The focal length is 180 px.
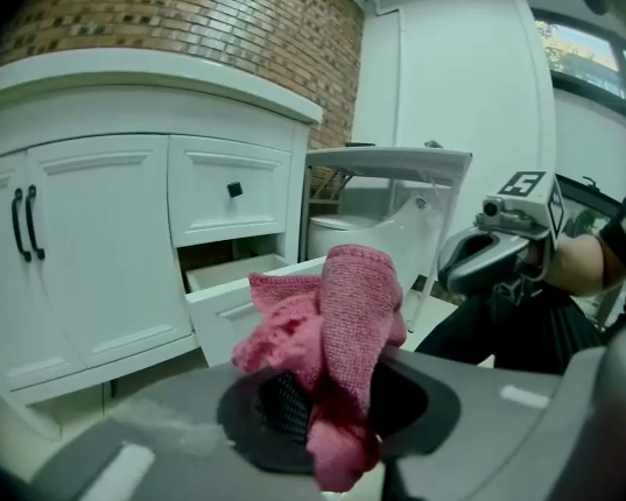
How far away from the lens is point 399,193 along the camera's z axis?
109.9 cm

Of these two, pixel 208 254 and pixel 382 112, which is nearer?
pixel 208 254

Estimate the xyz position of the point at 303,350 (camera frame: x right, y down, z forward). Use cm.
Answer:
(-0.4, 3.9, 6.4)

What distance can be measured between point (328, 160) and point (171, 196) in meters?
0.705

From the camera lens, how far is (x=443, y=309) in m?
0.859

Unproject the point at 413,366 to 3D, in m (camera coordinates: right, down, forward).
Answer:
(0.044, 0.053, 0.063)

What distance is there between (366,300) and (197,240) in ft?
1.314

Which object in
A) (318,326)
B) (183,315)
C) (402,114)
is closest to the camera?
(318,326)

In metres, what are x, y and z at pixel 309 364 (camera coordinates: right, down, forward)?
(-0.002, 0.046, 0.064)

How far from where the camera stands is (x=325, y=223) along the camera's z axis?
0.818m

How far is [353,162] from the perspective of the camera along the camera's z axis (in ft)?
2.476

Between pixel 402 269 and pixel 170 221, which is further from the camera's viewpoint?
pixel 402 269

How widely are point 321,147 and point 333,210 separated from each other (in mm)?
467

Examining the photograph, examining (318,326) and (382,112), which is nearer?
(318,326)

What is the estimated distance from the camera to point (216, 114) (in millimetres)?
297

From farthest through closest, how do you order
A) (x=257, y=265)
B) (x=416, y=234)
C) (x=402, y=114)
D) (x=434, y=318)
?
(x=402, y=114)
(x=434, y=318)
(x=416, y=234)
(x=257, y=265)

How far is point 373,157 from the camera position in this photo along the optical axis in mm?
643

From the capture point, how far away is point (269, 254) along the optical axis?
0.545 m

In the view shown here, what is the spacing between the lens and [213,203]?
362mm

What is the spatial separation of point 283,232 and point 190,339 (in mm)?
394

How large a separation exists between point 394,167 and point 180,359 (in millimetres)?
1063

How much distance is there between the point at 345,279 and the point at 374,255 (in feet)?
0.061

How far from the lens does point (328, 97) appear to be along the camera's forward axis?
100.7 cm
